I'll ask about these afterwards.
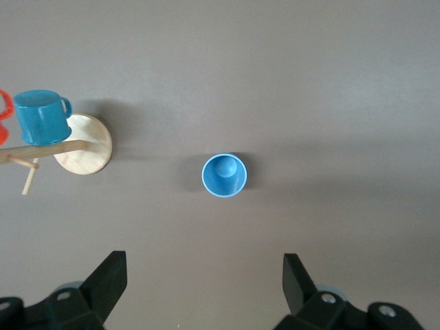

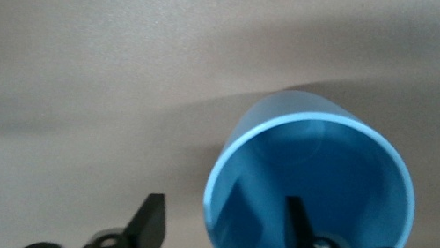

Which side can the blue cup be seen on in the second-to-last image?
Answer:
Left
